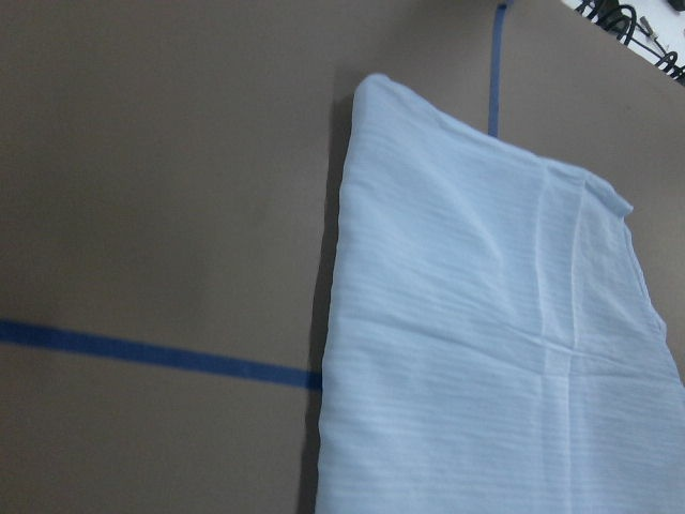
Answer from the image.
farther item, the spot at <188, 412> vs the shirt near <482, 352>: the shirt near <482, 352>
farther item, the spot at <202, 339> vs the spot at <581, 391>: the spot at <581, 391>
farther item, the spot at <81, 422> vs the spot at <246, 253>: the spot at <246, 253>
